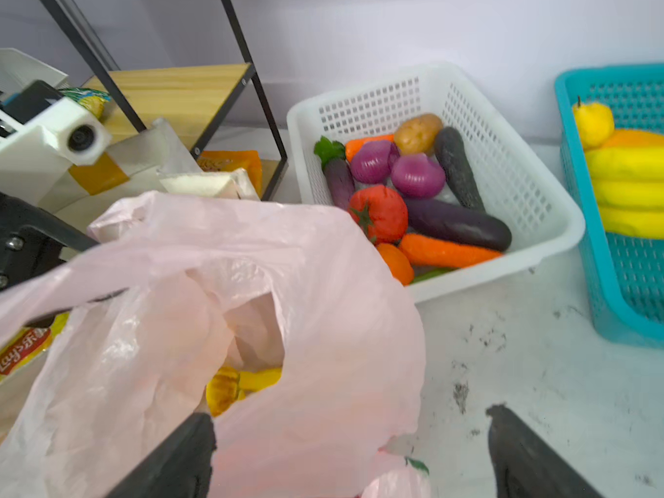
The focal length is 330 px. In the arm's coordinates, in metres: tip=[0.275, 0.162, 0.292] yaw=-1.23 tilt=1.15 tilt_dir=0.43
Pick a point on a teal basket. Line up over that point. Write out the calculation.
Teal basket: pixel (650, 280)
Where the gripper would land: (403, 489)
Offset right in the image: about 0.296 m
Offset up in the image: about 0.173 m
Image right, in the arm's axes = (cos(yaw), sin(yaw)) = (cos(-1.23), sin(-1.23)) = (0.334, -0.942)
Image up, in the arm's axes = (-sin(yaw), cos(yaw)) = (0.942, 0.334)
Move = offset right * image right + offset up * image up = 0.296 * (0.334, -0.942) + 0.173 * (0.942, 0.334) = (0.262, -0.221) m
Target = tip + move = (0.275, 0.162) + (0.262, -0.221) = (0.537, -0.059) m
Length of the move = sqrt(0.262^2 + (-0.221)^2) = 0.343 m
Lined up to begin with (within 0.02 m)? 0.343 >= 0.02, so no
